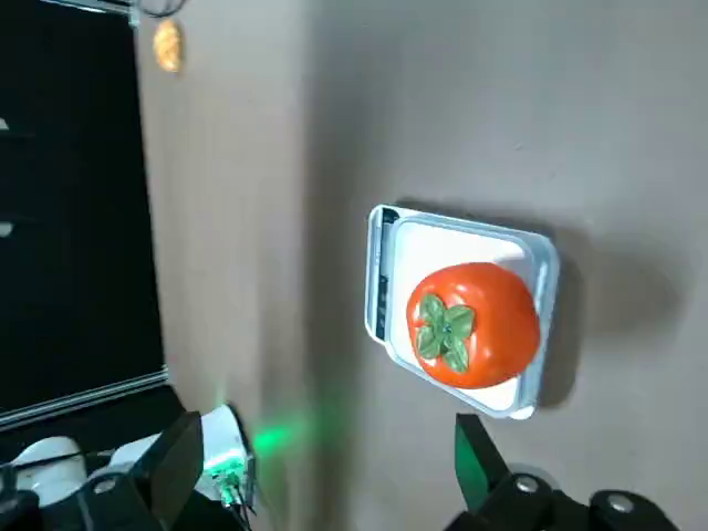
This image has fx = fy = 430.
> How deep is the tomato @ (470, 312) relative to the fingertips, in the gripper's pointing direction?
95 mm
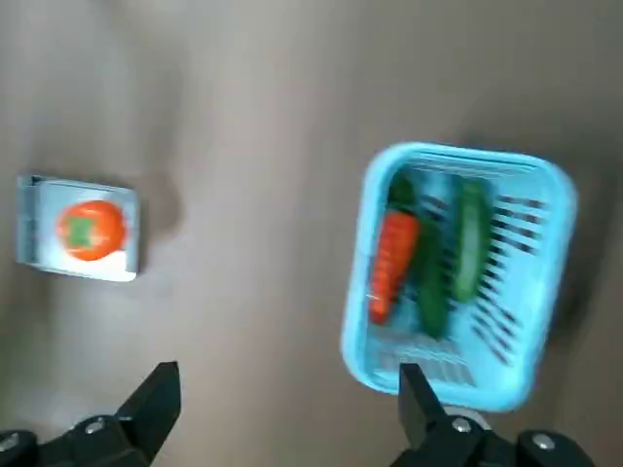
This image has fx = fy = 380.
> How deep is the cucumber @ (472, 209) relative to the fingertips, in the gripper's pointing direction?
345 mm
